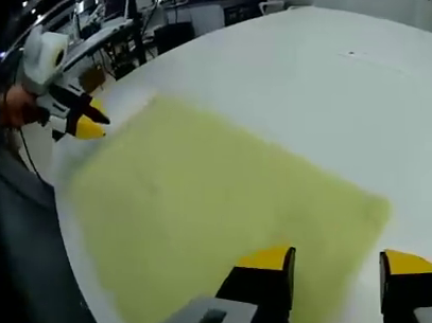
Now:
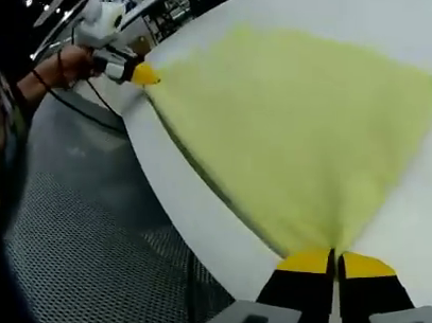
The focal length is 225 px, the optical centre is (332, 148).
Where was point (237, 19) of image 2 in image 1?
[164, 84]
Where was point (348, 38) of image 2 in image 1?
[271, 133]
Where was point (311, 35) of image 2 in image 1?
[229, 125]
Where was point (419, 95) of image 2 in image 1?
[348, 230]
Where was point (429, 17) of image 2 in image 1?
[373, 92]
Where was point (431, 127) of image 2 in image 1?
[359, 277]
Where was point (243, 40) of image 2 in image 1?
[160, 122]
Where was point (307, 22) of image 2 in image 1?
[230, 102]
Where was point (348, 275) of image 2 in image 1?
on the gripper
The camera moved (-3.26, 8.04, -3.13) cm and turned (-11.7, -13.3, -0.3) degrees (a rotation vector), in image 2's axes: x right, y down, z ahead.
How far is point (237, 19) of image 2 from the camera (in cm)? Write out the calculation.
Same point in image 1: (164, 84)
Lens distortion: too large to triangulate
Depth by eye ~ 38.0 cm
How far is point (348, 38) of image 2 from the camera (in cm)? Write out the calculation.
Same point in image 1: (271, 133)
Lens distortion: too large to triangulate
Depth by eye ~ 27.4 cm
